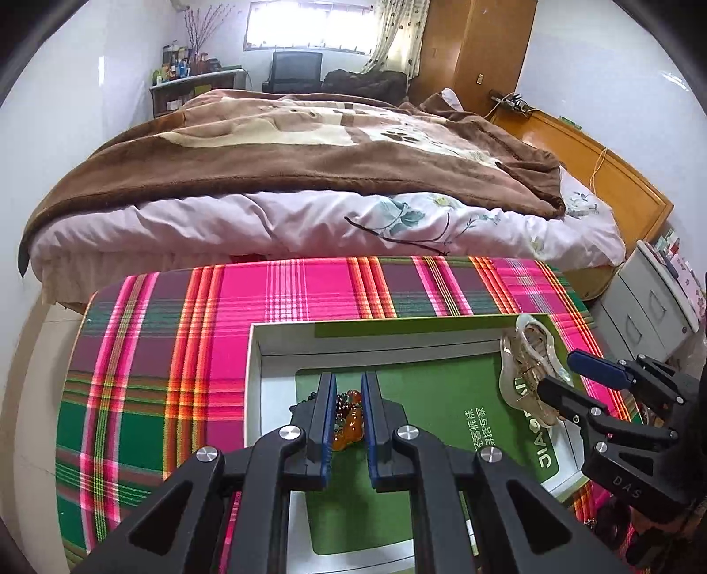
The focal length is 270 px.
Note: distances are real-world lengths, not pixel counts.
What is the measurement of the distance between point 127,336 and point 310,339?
0.152 m

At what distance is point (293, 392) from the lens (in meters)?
0.161

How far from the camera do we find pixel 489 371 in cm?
19.1

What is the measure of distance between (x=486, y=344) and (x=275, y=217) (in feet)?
1.091

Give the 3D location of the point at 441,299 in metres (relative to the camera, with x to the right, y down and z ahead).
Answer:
(0.082, -0.009, 0.235)

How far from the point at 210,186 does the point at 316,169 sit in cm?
20.2

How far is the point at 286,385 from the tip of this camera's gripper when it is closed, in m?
0.053

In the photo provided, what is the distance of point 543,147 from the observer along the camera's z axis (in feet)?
3.752

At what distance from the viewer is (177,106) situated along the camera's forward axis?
1.345 m

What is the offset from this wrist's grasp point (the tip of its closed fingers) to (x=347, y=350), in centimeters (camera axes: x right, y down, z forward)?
(-0.1, -0.8, 4.6)

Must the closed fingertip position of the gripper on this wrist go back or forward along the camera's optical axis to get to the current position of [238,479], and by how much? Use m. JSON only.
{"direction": "back", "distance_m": 0.067}

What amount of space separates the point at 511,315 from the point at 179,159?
2.091 ft

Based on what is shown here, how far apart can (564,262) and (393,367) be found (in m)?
0.704

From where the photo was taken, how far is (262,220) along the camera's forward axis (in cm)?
38.3

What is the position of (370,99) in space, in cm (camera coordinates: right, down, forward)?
(12.2, -130.5, 131.9)

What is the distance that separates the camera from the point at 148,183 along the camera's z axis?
1.115ft

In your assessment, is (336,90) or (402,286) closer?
(402,286)

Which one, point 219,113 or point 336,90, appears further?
point 336,90

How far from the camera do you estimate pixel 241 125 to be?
55.9 centimetres

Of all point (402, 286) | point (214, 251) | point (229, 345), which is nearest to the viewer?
point (229, 345)

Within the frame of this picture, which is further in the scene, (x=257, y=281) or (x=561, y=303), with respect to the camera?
(x=561, y=303)

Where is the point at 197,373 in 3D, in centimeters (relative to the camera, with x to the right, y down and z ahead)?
(-10.2, 4.3, 15.7)

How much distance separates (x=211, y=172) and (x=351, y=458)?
1.637 ft

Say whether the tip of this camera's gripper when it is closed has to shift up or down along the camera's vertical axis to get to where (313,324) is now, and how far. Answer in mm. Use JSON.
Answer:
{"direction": "up", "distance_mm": 26}

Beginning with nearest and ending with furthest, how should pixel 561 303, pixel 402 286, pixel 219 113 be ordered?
pixel 402 286, pixel 561 303, pixel 219 113

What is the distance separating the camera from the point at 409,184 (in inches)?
19.23

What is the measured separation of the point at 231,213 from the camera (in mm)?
367
